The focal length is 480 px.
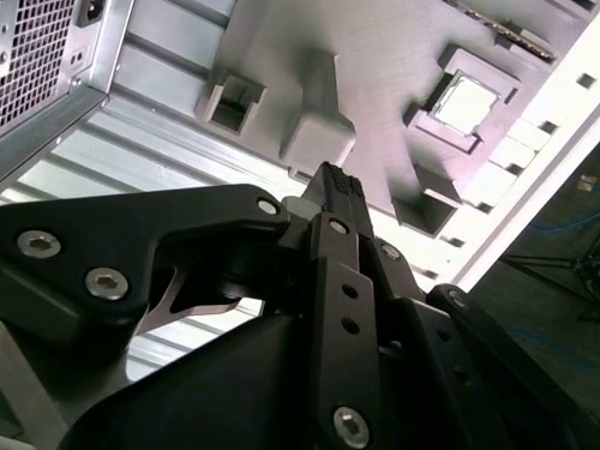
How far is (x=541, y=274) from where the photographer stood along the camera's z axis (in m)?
1.442

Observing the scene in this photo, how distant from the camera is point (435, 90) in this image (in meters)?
0.342

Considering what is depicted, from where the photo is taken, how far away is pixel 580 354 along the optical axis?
1648 mm

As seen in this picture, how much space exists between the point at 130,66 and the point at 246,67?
3.42 inches

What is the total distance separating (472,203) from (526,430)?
32.9cm

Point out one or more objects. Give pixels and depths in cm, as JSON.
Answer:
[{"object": "grey fixture plate", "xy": [396, 24], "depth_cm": 32.0}, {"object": "cpu", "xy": [467, 103], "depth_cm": 33.5}]

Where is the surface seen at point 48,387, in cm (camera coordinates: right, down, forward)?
(-3.6, 2.3, 6.8)

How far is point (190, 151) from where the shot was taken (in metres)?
0.383

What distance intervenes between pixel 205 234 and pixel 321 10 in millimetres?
265

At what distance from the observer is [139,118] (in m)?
0.368

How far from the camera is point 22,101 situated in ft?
0.837

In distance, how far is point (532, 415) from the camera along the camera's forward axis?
94mm

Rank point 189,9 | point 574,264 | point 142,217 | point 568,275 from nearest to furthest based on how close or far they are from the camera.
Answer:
point 142,217, point 189,9, point 574,264, point 568,275

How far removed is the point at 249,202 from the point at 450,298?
0.056 meters

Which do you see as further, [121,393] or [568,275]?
[568,275]

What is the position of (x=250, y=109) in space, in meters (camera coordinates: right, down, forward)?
(-0.033, -0.077, 0.316)

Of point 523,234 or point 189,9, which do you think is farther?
point 523,234

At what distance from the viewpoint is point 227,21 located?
328 mm
